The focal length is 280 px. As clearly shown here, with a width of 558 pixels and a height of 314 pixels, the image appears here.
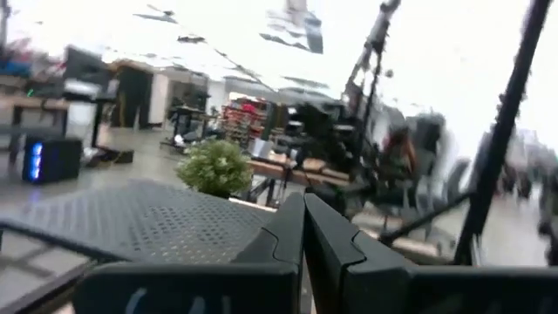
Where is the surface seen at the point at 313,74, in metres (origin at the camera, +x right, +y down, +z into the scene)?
(0.535, -1.397, 4.655)

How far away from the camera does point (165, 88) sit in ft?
16.22

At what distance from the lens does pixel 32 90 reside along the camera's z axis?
10.398 feet

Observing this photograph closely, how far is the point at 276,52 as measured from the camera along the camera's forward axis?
4.62m

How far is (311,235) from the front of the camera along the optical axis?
0.282 feet

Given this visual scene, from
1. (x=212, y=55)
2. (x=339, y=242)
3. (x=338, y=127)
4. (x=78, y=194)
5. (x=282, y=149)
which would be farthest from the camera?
(x=212, y=55)

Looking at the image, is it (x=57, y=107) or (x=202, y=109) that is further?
(x=202, y=109)

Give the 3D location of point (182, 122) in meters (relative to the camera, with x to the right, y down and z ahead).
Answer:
(-1.751, -0.655, 5.023)

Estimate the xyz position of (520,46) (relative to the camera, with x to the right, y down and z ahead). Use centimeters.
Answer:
(52.9, -24.9, 61.9)

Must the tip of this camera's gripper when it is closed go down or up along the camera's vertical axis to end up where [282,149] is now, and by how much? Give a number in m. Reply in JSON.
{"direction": "up", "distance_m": 0.089}

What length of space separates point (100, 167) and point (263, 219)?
12.984 ft

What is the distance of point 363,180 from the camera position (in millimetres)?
882

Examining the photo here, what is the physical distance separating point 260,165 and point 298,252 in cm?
174.0

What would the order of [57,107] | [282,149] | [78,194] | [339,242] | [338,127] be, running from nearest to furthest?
[339,242]
[78,194]
[338,127]
[282,149]
[57,107]

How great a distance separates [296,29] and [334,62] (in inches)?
31.09

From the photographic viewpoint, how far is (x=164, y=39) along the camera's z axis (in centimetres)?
483.2

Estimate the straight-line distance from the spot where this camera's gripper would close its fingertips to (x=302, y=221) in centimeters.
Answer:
2.9

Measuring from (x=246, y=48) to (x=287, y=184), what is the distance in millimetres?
3629

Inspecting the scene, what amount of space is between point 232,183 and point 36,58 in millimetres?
4065

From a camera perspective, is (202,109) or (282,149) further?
(202,109)

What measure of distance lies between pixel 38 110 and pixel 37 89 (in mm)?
308

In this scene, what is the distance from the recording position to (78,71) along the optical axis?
3576 millimetres

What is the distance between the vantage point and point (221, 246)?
300mm

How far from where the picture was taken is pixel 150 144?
5.14 m

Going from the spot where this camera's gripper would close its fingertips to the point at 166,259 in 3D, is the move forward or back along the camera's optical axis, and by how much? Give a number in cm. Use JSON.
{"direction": "forward", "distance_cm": 14.6}

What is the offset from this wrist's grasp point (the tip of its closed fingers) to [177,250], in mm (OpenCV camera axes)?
(-111, 70, 164)
